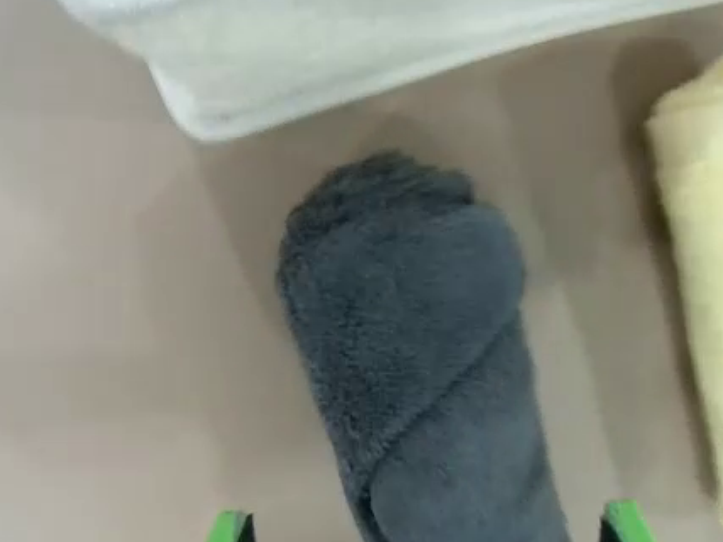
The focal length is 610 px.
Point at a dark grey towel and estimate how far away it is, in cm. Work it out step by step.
Pixel: (420, 425)
Edges: (338, 467), (538, 401)
Apparent span = sqrt((538 - 338)**2 + (467 - 401)**2) = 211 px
True span ~ 6.7 cm
Depth = focal length * true span / apparent span = 610 * 6.7 / 211 = 19.4 cm
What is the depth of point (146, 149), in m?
0.210
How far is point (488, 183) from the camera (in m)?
0.237
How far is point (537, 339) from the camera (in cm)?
25.4
